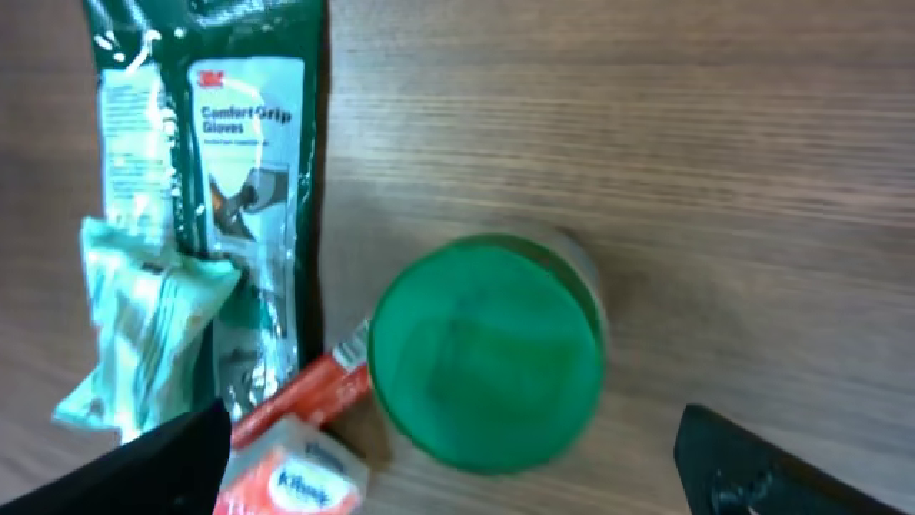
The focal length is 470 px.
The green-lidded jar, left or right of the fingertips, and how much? Right: 0.9 centimetres.
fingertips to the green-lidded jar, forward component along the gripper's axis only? 3.2 centimetres.
